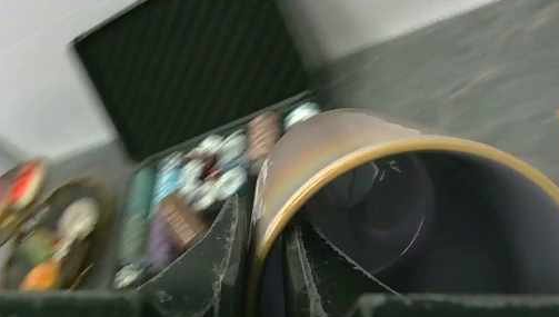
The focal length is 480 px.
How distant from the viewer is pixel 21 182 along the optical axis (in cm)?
68.9

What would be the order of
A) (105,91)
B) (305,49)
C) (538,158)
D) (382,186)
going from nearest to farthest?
(382,186), (538,158), (305,49), (105,91)

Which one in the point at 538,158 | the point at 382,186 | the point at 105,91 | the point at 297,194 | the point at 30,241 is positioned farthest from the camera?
the point at 30,241

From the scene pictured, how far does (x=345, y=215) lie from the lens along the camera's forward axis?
0.200 m

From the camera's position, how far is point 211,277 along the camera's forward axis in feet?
0.275

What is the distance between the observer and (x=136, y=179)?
2.298 ft

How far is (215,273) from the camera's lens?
86 millimetres

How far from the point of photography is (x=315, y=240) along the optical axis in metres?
0.105

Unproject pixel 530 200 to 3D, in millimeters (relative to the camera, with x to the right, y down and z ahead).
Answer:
(71, 12, 137)

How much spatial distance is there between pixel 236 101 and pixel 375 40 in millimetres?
220

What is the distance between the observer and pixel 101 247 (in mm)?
760

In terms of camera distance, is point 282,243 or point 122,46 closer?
point 282,243

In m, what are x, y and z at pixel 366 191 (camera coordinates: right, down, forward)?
(0.036, 0.014, 0.200)

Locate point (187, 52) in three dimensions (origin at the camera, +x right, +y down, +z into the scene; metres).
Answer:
(-0.129, -0.147, 0.667)

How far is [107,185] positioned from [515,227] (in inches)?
28.86

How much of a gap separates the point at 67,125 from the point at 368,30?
612 mm

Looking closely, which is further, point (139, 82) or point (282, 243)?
point (139, 82)

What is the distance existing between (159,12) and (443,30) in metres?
0.382

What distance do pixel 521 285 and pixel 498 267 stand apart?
0.011m

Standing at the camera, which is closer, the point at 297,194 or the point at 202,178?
the point at 297,194

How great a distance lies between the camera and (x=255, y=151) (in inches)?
23.37

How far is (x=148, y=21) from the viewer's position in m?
0.655
